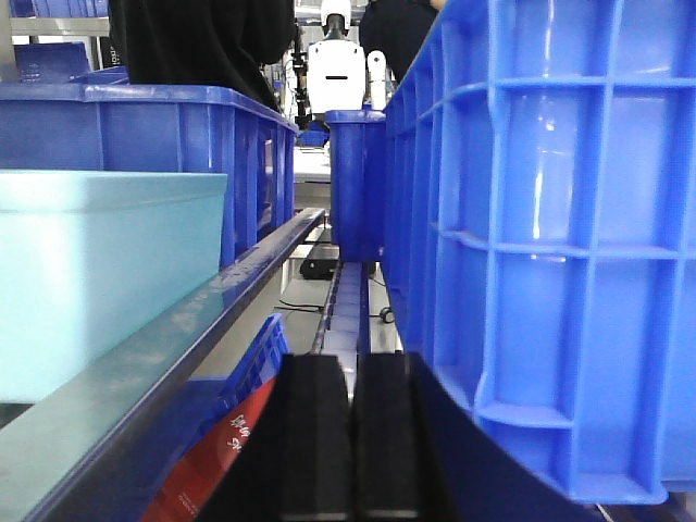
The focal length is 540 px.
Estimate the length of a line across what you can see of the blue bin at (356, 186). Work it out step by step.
Real span ≈ 18.1 cm
Edge pixels: (356, 111), (356, 261)
Apparent span = 261 - 111 = 150 px
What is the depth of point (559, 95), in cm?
16.5
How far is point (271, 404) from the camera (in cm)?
9.5
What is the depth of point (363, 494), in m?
0.073
